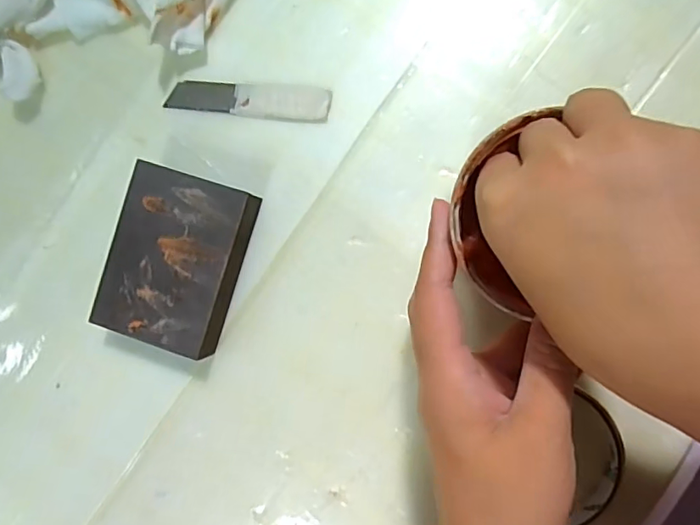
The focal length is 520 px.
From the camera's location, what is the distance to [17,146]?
1.119 feet

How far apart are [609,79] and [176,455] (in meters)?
0.330

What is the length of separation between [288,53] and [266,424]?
0.717ft

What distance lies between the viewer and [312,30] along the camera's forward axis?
0.995 ft

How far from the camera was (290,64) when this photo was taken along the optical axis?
30.2 cm

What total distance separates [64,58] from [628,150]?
1.084 feet

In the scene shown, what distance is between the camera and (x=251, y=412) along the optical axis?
31.0 cm

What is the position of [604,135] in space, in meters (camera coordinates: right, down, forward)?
(0.077, -0.038, 0.156)

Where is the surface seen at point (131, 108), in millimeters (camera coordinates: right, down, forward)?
(-134, -95, 322)

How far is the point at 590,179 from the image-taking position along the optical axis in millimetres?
153

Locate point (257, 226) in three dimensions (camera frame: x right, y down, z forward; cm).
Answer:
(-5.5, -2.1, 31.1)

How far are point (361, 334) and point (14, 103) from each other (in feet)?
0.843

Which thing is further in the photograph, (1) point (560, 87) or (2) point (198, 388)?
(2) point (198, 388)

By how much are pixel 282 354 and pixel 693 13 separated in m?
0.293

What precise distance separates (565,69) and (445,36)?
0.069 m

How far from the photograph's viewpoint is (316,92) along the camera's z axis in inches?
11.82

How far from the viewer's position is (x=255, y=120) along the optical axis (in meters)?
0.308

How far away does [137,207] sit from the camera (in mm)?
293

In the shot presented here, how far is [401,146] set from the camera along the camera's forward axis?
295 millimetres
